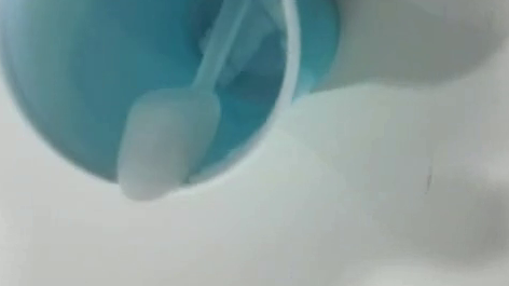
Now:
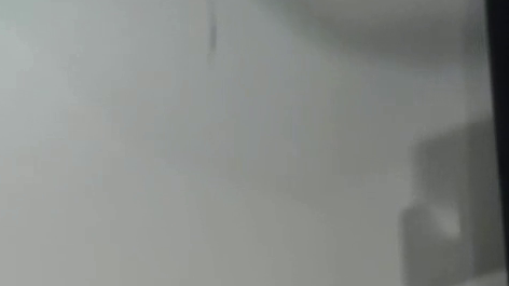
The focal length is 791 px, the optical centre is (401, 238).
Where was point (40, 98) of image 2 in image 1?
[336, 201]
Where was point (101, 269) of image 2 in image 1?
out of view
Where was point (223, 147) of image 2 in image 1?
[422, 232]
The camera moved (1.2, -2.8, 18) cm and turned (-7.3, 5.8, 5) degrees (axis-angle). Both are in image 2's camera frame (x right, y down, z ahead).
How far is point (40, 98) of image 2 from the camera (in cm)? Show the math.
In image 1: (336, 201)
Lens distortion: small
Corrected for the turn = (336, 201) rotated by (7.3, -5.8, -5) degrees = (245, 107)
Disparity in x = 245 - 40 = 205 px
Pixels from centre = 245 - 401 = -156 px
Depth = (focal length · move right - pixels from centre · move ahead) / disparity = (791 · 1.2 - (-156) · 18) / 205 = (949.2 - (-2808)) / 205 = 3757.2 / 205 = 18.3 cm
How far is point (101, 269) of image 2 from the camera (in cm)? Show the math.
In image 1: out of view, so can't triangulate
Estimated depth ≈ 20.2 cm
